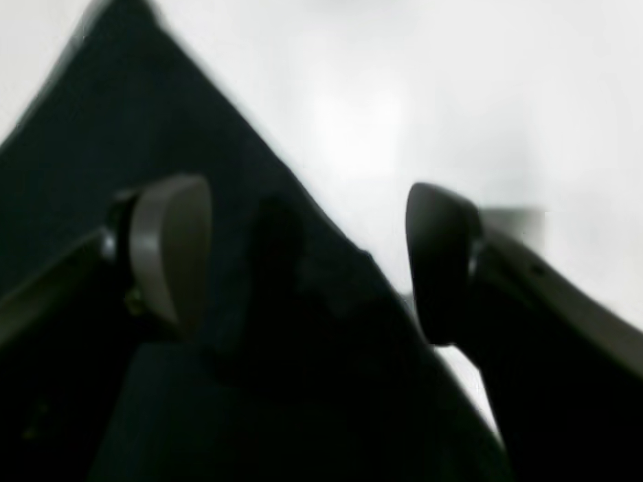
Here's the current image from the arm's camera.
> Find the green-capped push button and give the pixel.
green-capped push button not found
